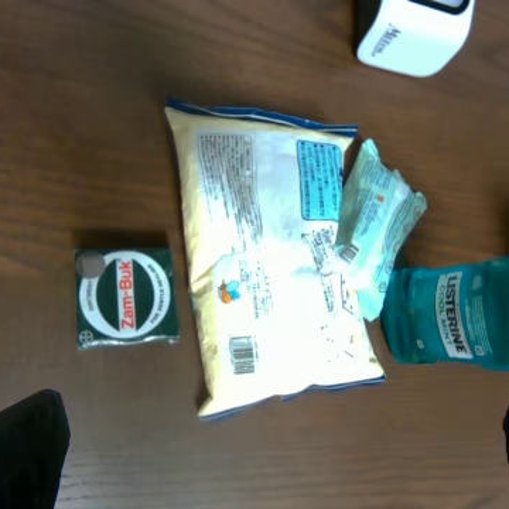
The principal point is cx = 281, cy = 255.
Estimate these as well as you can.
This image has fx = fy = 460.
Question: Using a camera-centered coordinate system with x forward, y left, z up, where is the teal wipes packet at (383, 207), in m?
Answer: (0.360, -0.079, 0.038)

